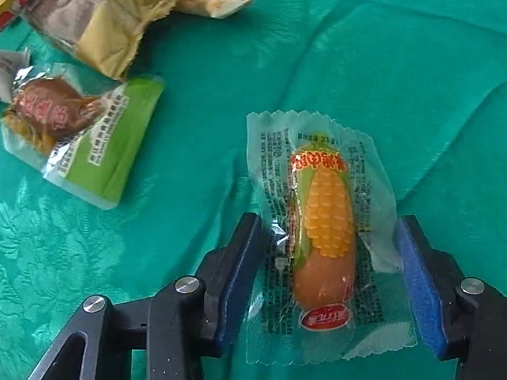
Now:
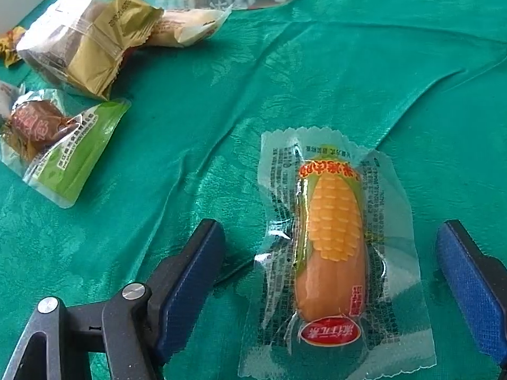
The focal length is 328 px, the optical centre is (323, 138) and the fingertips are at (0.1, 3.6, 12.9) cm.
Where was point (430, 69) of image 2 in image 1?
[485, 74]
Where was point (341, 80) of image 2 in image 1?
[399, 78]
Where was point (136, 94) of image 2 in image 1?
[165, 71]
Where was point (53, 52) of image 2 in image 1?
[61, 22]
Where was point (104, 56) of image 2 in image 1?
[121, 31]
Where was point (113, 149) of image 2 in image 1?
[151, 141]
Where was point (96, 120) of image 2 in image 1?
[127, 103]
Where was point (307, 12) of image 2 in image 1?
out of view
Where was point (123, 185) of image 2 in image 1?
[165, 186]
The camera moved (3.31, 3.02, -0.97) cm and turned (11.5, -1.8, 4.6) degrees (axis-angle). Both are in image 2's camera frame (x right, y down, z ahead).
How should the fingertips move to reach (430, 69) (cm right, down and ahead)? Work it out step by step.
Match in image 1: (485, 74)
Lens distortion: too large to triangulate
Depth by eye ≈ 18.0 cm
Right of the camera ≈ 6.2 cm
Down from the camera ≈ -4.0 cm
Offset = (right, down, depth) - fingertips = (6.2, -4.0, 18.0) - (0.1, 3.6, 12.9) = (6.1, -7.6, 5.1) cm
Would the fingertips close on that exact spot? no
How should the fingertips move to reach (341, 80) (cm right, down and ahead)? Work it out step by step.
Match in image 1: (399, 78)
Lens distortion: small
Corrected for the turn = (399, 78) rotated by (-11.5, 1.8, -4.6) degrees = (406, 138)
Shift in x = 406 - 341 = 65 px
Pixels from centre = 406 - 323 = 83 px
Depth = (focal length * move right - pixels from centre * move ahead) / shift = (328 * 3.31 - 83 * (-0.97)) / 65 = (1085.68 - (-80.51)) / 65 = 1166.19 / 65 = 17.9 cm
Right of the camera = (x - centre x) * depth / focal length = (341 - 323) * 17.9 / 328 = 1.0 cm
Down from the camera = (y - centre y) * depth / focal length = (80 - 138) * 17.9 / 328 = -3.2 cm
Offset = (right, down, depth) - fingertips = (1.0, -3.2, 17.9) - (0.1, 3.6, 12.9) = (0.9, -6.8, 5.0) cm
Would the fingertips close on that exact spot? no
